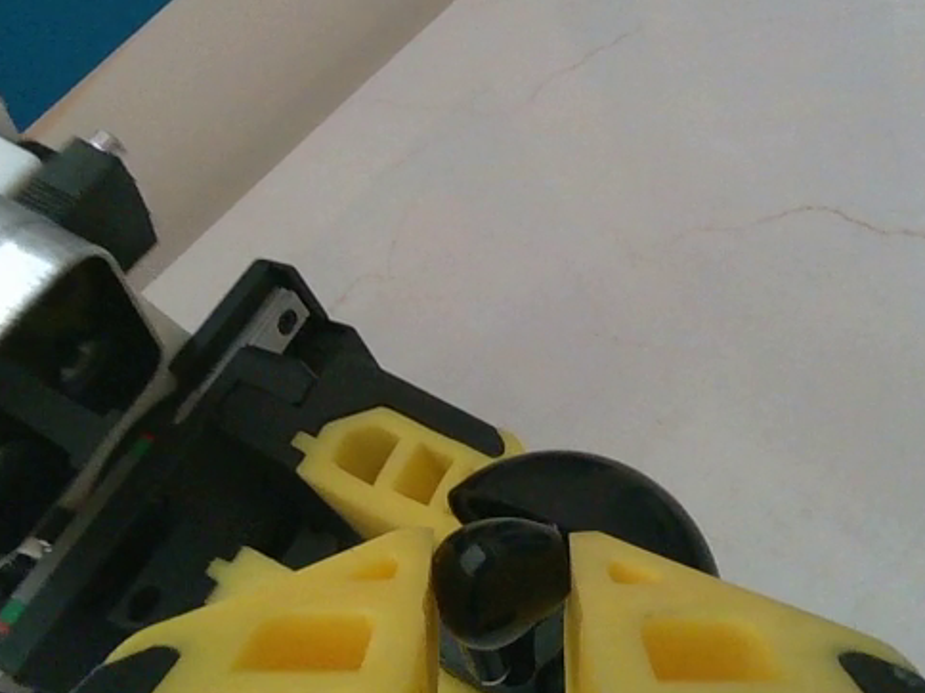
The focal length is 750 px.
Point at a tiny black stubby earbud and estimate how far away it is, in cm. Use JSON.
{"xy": [495, 581], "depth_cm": 8.3}
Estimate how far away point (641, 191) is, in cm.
41.6
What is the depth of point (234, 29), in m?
0.626
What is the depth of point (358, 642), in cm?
7.0
